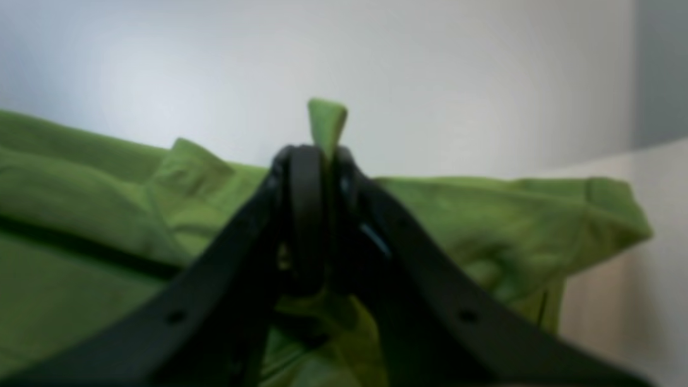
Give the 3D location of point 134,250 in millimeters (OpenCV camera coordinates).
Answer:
(-89, 24, 141)

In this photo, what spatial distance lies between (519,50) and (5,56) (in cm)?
29.7

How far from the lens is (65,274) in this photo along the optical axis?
0.142 meters

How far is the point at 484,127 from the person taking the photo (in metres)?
0.189

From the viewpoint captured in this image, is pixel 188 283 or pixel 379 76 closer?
pixel 188 283

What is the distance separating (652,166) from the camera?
0.613ft

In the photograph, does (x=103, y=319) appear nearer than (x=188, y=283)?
No

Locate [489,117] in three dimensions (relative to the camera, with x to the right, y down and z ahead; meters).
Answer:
(0.078, -0.041, 0.191)

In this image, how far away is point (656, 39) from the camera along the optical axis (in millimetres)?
212

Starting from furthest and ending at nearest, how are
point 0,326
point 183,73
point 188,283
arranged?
point 183,73 → point 0,326 → point 188,283

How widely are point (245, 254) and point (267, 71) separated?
14.7 centimetres

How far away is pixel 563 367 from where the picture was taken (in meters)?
0.049

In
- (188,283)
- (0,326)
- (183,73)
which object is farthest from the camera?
(183,73)

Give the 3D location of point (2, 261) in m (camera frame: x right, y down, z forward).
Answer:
(-0.150, 0.030, 0.141)

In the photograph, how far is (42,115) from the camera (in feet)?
0.586

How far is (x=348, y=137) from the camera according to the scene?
0.600ft

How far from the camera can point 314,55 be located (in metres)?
0.198

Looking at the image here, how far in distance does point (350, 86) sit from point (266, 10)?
72mm

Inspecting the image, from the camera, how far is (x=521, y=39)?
20.7 cm

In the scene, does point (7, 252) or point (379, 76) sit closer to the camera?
point (7, 252)

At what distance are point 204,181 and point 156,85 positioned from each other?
80 mm

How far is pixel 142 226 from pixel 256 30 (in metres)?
0.130

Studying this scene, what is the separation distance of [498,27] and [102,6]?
0.237 m
